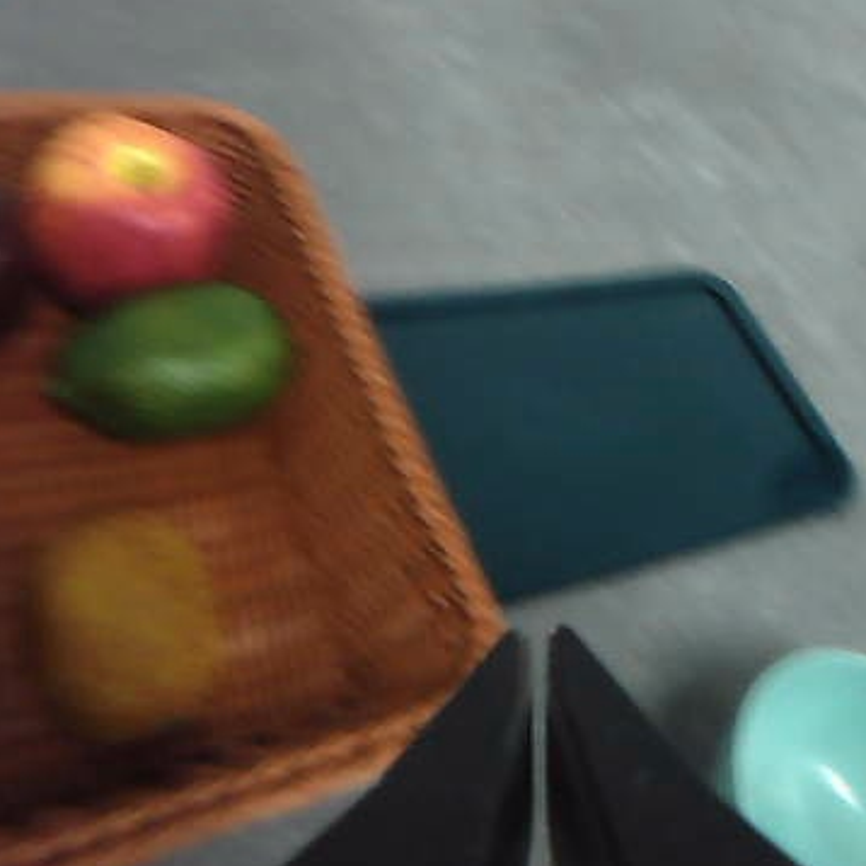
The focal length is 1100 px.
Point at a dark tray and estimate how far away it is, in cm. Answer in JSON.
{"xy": [615, 422], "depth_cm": 53.0}
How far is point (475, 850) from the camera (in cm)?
8.1
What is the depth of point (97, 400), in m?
0.385
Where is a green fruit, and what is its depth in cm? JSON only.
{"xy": [180, 361], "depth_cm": 38.6}
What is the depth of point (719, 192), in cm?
70.0
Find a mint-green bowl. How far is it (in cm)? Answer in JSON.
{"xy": [852, 765], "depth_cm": 44.2}
